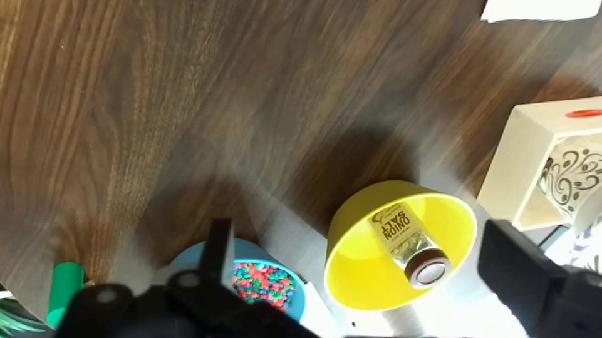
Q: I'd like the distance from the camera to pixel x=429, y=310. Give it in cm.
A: 72.8
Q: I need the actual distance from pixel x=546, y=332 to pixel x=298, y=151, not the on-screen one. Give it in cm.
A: 37.8
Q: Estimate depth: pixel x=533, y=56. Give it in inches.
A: 19.1
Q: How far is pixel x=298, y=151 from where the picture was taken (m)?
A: 0.462
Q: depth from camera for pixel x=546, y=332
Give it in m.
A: 0.091
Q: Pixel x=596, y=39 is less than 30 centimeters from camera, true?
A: Nope
